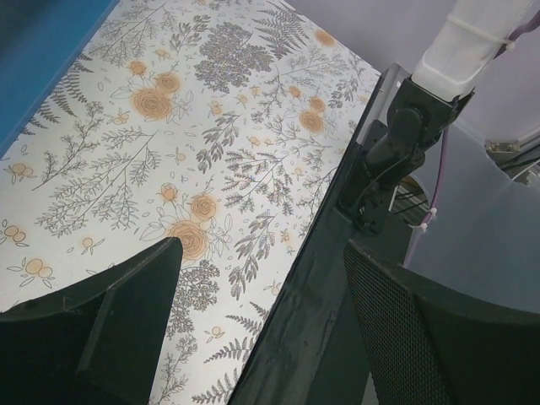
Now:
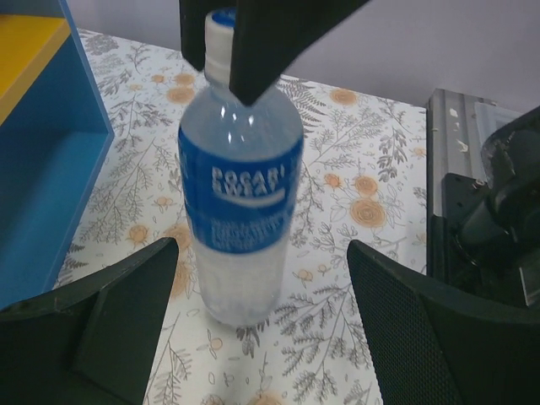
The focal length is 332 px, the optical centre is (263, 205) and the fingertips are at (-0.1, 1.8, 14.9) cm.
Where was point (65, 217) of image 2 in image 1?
[78, 32]
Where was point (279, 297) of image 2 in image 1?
[232, 147]
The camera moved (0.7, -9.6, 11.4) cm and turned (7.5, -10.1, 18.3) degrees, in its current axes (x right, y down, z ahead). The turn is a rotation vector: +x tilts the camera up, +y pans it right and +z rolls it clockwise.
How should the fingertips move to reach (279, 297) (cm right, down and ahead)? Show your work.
In image 1: (232, 147)
Lens distortion: small
Corrected for the turn = (232, 147) rotated by (-7.5, 10.1, -18.3) degrees = (280, 194)
Parallax in y = 194 − 297 = -103 px
Pixels from centre = 194 − 205 = -11 px
Depth = (focal length × move down − pixels from centre × move ahead) / parallax = (332 × (-9.6) − (-11) × 11.4) / (-103) = (-3187.2 − (-125.4)) / (-103) = -3061.8 / (-103) = 29.7 cm
Right of the camera = (x − centre x) × depth / focal length = (279 − 263) × 29.7 / 332 = 1.4 cm
Down from the camera = (y − centre y) × depth / focal length = (297 − 205) × 29.7 / 332 = 8.2 cm
From the fingertips = (right, down, depth) − fingertips = (1.4, 8.2, 29.7) − (-0.1, 1.8, 14.9) = (1.5, 6.4, 14.8) cm
Would closing now pinch that exact spot? no
